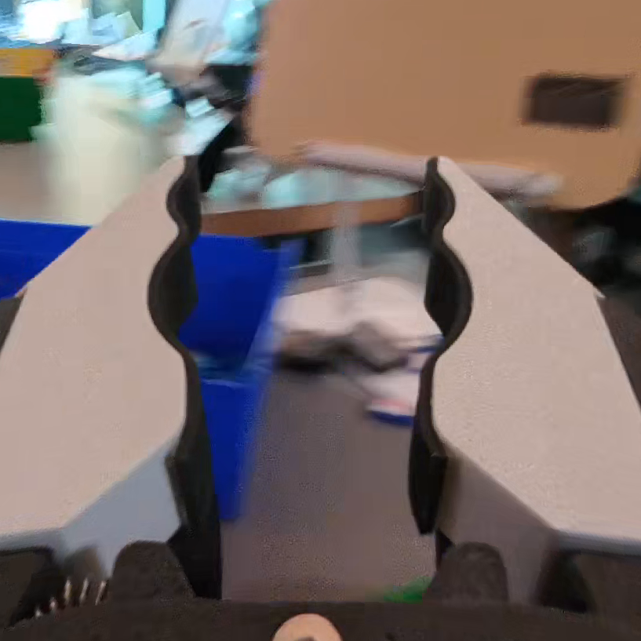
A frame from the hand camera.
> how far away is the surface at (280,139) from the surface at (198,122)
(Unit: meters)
approx. 0.816 m
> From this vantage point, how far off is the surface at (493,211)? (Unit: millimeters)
approx. 111 mm
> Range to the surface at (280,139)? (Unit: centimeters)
approx. 56.2 cm
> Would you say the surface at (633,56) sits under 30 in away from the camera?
yep
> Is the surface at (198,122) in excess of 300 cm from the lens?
nope
